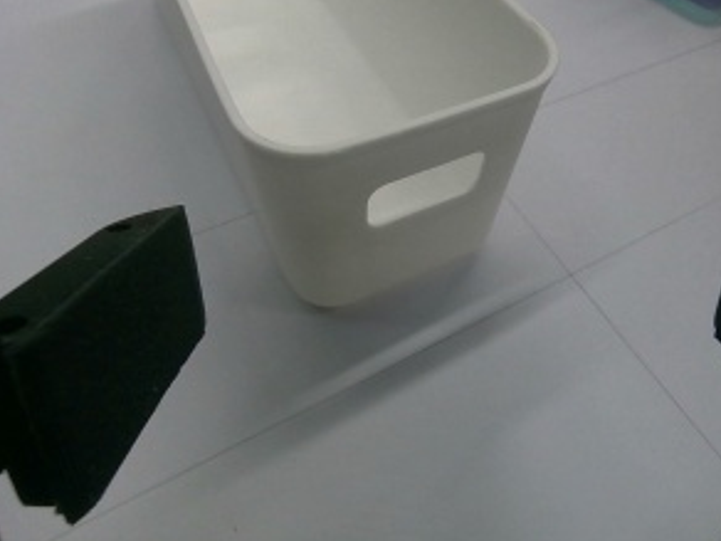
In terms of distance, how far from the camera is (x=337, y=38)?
1.002 ft

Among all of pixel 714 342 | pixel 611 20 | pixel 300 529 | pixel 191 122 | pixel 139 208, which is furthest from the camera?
pixel 611 20

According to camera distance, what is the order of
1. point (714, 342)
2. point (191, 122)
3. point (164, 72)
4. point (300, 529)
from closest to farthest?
point (300, 529)
point (714, 342)
point (191, 122)
point (164, 72)

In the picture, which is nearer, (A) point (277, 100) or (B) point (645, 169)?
(B) point (645, 169)

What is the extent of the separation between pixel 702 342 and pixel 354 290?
0.14 meters

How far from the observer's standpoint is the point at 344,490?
178 millimetres

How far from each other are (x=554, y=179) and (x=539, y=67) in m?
0.10

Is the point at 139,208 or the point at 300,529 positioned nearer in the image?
the point at 300,529

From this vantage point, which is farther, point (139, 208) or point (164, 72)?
point (164, 72)

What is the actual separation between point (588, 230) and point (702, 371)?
7.5 centimetres

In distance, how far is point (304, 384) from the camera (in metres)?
0.20

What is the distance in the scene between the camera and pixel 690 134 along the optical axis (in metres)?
0.26

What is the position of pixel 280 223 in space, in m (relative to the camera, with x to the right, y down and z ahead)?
(-0.024, -0.014, 0.167)

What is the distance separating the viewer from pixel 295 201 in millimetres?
151

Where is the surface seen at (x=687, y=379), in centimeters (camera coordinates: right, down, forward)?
(12.6, 4.2, 19.3)

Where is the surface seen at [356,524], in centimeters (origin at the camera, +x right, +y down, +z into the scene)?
(-0.1, 8.2, 17.3)

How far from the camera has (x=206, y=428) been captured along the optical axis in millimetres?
192

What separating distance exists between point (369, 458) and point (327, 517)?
0.074 ft

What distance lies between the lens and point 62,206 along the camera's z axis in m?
0.25

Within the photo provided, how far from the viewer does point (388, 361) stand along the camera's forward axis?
20.2 cm

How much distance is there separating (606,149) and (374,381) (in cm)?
16.8

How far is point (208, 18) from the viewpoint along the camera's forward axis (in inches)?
12.57

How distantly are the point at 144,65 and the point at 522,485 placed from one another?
277mm
